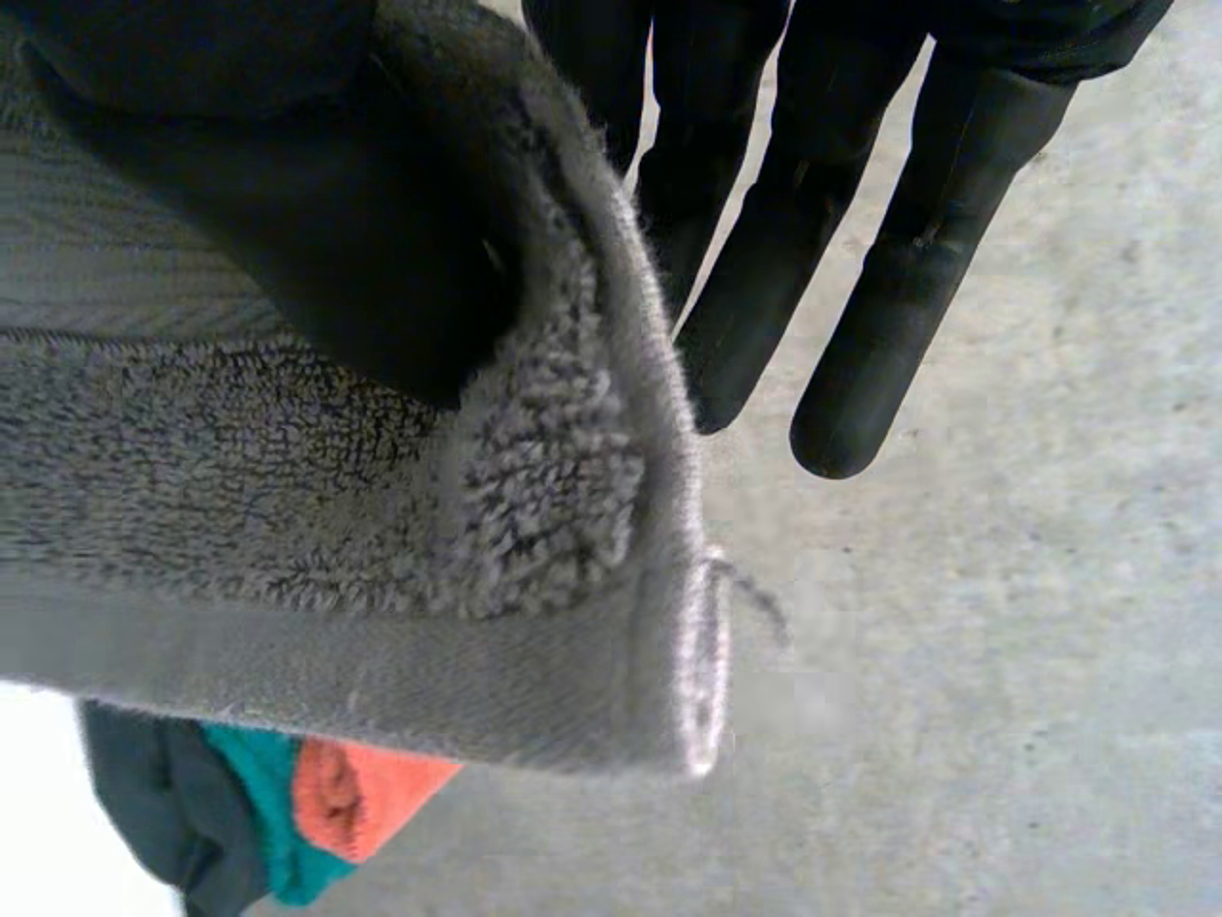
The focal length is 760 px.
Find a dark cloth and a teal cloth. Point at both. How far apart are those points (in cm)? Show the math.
Dark cloth: pixel (180, 810), depth ≈ 39.3 cm
Teal cloth: pixel (260, 759), depth ≈ 39.2 cm
Gap in the image plane ≈ 5.2 cm
Depth gap = 39.3 − 39.2 = 0.1 cm
Straight-line distance = √(gap in the image plane² + depth gap²) = √(5.2² + 0.1²) = 5.2 cm
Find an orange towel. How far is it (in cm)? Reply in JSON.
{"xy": [358, 793], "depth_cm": 37.8}
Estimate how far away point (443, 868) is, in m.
1.030
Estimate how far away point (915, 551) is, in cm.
73.0
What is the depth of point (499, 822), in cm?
97.6
